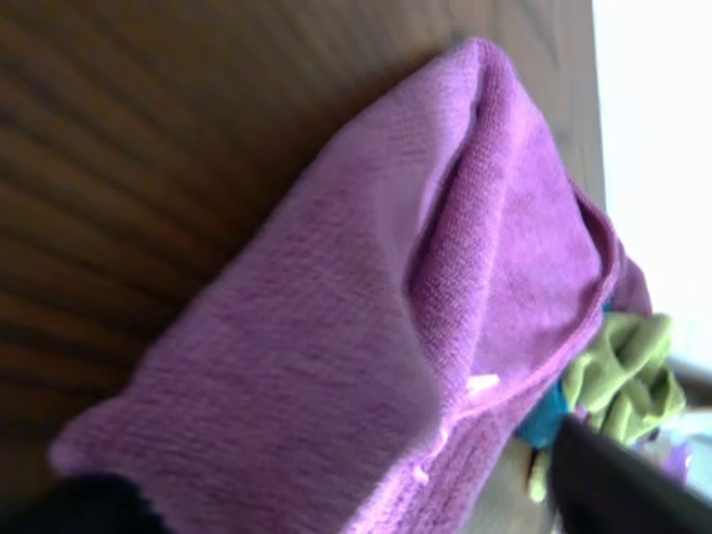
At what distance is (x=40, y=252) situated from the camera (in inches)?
2.81

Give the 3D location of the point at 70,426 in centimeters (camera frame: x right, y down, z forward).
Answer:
(-4.7, 2.6, 7.9)

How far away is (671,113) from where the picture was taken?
388 millimetres

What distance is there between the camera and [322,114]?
114 mm

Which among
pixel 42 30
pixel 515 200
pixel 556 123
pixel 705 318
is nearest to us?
pixel 42 30

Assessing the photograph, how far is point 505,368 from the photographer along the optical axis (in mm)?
194

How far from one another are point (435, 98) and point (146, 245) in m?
0.082

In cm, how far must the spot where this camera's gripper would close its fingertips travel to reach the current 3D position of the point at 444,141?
7.8

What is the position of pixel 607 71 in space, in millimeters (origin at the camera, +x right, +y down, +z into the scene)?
(190, -147, 359)

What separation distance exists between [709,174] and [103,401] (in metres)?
0.533

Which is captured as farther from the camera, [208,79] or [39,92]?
[208,79]

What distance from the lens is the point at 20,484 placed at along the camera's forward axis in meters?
0.077

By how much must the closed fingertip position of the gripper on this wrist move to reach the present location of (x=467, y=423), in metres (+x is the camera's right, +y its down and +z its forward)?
(0.050, 0.035, 0.116)

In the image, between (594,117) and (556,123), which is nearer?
(556,123)

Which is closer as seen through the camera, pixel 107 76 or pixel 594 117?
pixel 107 76

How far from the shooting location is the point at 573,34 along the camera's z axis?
265 mm

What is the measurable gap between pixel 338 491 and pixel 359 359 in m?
0.023

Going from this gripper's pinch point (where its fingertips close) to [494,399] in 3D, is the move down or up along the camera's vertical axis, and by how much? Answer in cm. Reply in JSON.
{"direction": "down", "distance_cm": 2.1}

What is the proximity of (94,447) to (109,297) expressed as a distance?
2.4cm

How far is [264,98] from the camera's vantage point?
99 millimetres

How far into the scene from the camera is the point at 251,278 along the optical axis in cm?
8.8

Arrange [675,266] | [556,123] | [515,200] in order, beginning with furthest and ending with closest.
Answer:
[675,266]
[556,123]
[515,200]

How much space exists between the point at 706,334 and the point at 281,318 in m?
0.981

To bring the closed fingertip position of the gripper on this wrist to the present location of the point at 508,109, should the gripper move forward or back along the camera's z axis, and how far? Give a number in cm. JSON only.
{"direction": "forward", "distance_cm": 5.1}

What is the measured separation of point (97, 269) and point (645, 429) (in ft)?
1.558

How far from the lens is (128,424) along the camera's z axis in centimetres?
7.4

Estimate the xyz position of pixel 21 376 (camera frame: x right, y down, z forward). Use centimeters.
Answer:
(-5.1, 1.7, 7.3)
